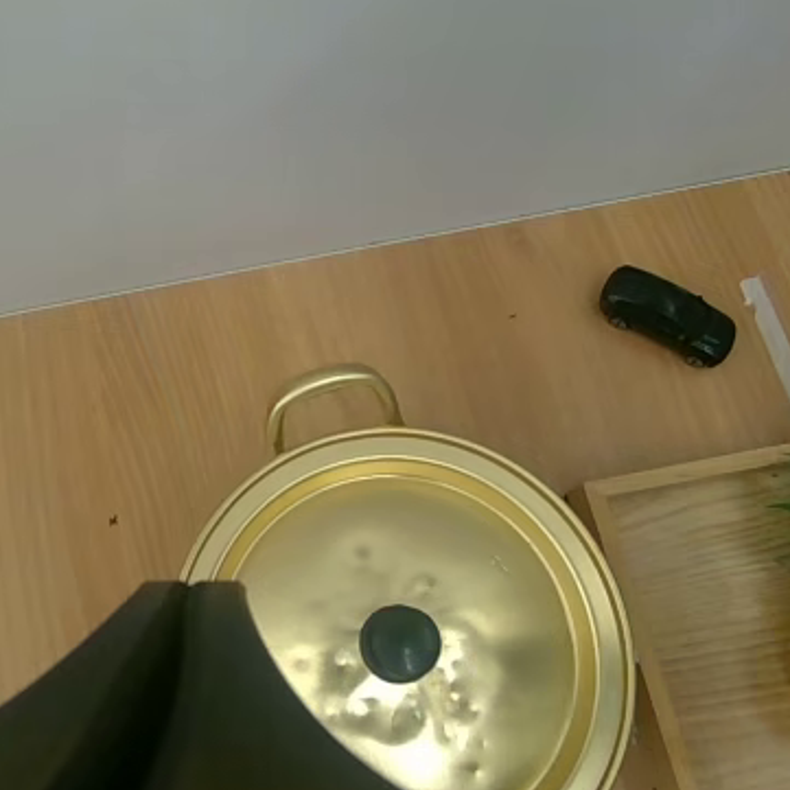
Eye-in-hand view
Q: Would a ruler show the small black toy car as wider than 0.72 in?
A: yep
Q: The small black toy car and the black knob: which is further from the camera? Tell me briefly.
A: My answer is the small black toy car.
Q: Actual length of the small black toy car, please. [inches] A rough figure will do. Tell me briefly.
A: Somewhere around 3 in.
